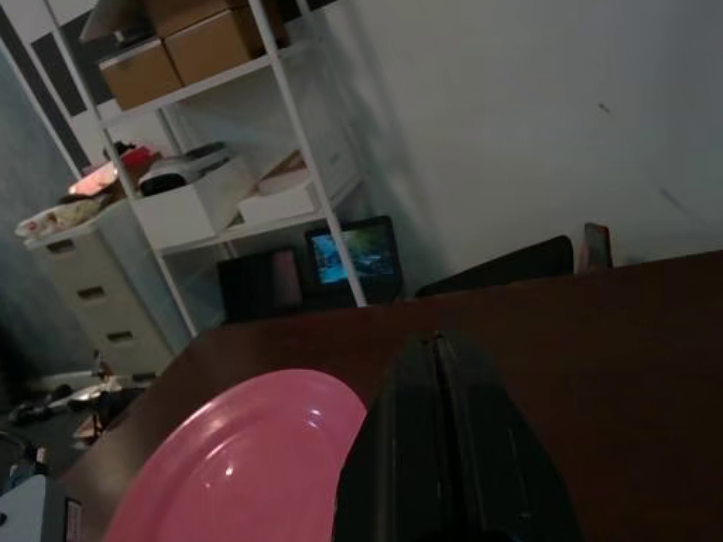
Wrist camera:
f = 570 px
shallower of the spot at pixel <438, 507> and the spot at pixel <259, 459>	The spot at pixel <438, 507>
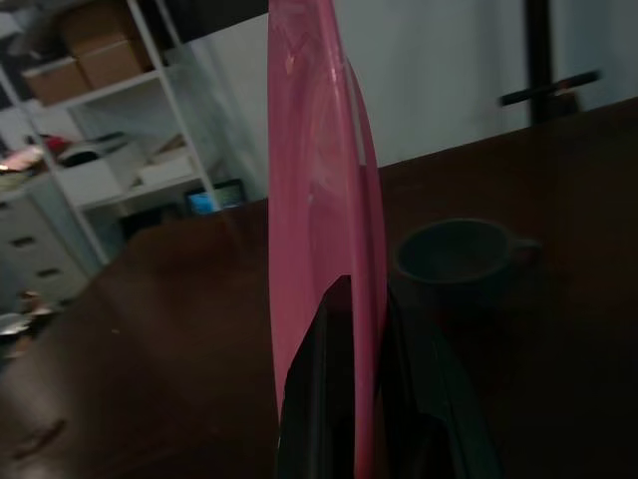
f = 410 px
shallower of the spot at pixel <397, 334> and the spot at pixel <545, 71>	The spot at pixel <397, 334>
